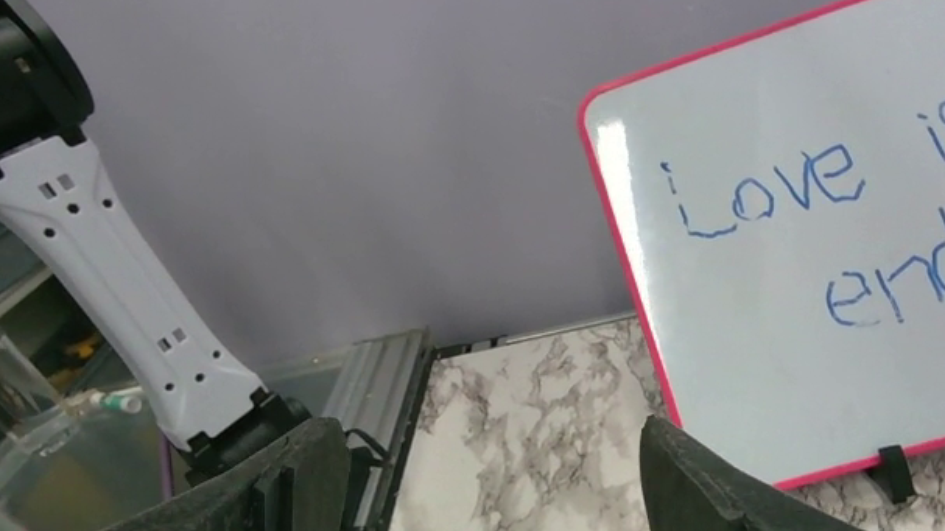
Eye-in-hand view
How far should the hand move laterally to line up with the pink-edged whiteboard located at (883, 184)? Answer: right by 25 cm
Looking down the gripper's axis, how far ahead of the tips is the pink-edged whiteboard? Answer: 28 cm
